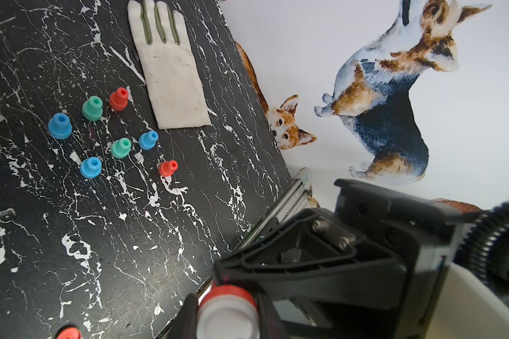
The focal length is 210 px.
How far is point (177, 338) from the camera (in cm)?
6.8
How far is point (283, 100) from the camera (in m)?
0.65
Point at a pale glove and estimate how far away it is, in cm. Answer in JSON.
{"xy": [174, 86], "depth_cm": 43.6}
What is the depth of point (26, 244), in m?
0.26
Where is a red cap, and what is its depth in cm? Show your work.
Position in the image: (119, 97)
Endpoints: (111, 107), (127, 91)
Apparent size = √((127 − 111)² + (107 − 91)²) = 23 px
Physical size ≈ 3.7 cm
Depth = focal length × physical size ÷ apparent size = 210 × 3.7 ÷ 23 = 33.8 cm
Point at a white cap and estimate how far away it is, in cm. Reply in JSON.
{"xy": [227, 315], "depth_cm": 8.0}
